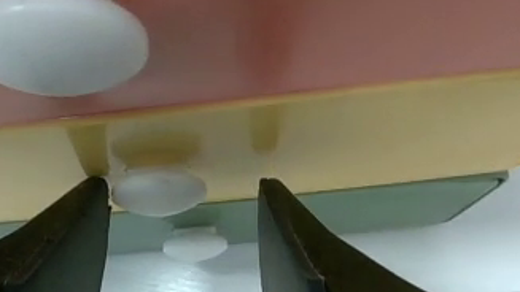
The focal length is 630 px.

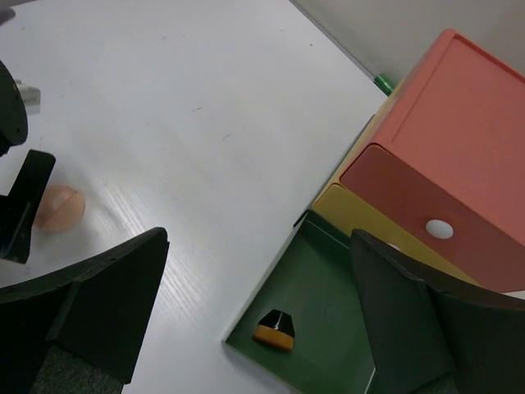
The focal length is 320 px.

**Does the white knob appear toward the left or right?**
right

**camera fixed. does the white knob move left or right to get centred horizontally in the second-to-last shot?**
right

